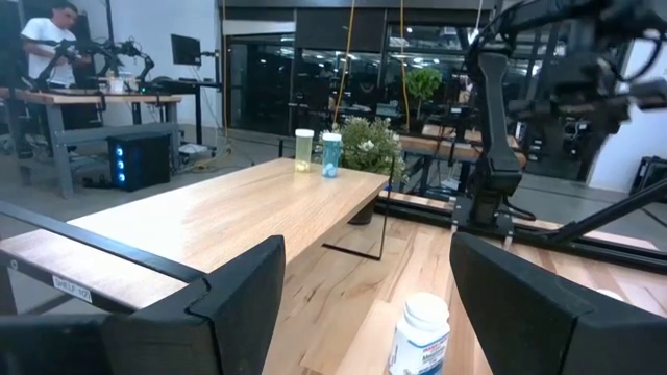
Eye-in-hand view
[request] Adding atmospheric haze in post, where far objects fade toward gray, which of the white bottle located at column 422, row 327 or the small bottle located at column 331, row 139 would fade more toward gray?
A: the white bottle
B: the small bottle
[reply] B
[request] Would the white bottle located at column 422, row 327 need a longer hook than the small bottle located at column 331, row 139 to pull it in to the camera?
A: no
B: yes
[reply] A
